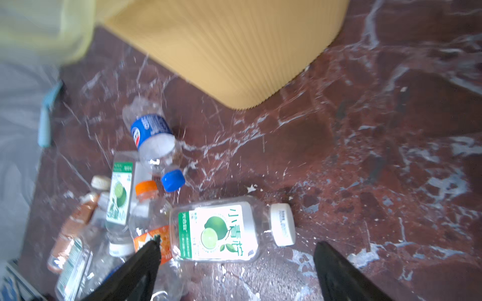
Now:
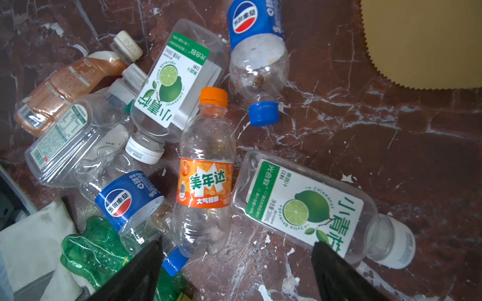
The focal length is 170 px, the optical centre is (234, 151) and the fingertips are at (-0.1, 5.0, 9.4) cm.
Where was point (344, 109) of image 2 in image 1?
[227, 143]
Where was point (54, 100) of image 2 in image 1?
[66, 243]
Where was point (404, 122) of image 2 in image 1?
[264, 128]
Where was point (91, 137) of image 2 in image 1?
[86, 256]
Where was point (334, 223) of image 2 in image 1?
[232, 232]
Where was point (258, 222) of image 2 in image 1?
[192, 260]
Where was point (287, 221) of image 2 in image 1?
[207, 248]
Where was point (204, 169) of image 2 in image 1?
[143, 240]
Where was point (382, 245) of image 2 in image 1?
[272, 230]
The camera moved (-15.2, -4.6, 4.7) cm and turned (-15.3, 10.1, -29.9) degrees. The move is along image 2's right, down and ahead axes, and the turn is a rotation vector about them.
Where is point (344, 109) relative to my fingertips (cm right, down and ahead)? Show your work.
Same point in image 1: (227, 143)
Lens distortion: small
With the camera's turn undone = (227, 143) rotated by (15.3, -10.1, 29.9) degrees = (214, 86)
Shift in x = 214 - 344 = -130 px
Pixels from centre = 214 - 234 = -20 px
Depth = (focal length × move right - pixels from centre × move ahead) / shift = (170 × (-15.2) - (-20) × 4.7) / (-130) = (-2584 - (-94)) / (-130) = -2490 / (-130) = 19.2 cm
Right of the camera ≈ 12.4 cm
Down from the camera ≈ -4.5 cm
Offset = (right, down, depth) - fingertips = (12.4, -4.5, 19.2) - (-0.1, 5.0, 9.4) = (12.5, -9.5, 9.8) cm
Between the fingers? no
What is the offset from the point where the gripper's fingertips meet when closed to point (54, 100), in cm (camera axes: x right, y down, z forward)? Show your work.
Same point in image 1: (66, 243)
Lens distortion: small
With the camera's turn undone = (66, 243) rotated by (15.3, -10.1, 29.9) degrees = (-15, 89)
Shift in x = -15 - 54 = -69 px
Pixels from centre = -15 - 234 = -249 px
Depth = (focal length × move right - pixels from centre × move ahead) / shift = (170 × (-15.2) - (-249) × 4.7) / (-69) = (-2584 - (-1170.3)) / (-69) = -1413.7 / (-69) = 20.5 cm
Right of the camera ≈ -21.8 cm
Down from the camera ≈ -5.8 cm
Offset = (right, down, depth) - fingertips = (-21.8, -5.8, 20.5) - (-0.1, 5.0, 9.4) = (-21.7, -10.8, 11.1) cm
Between the fingers? no
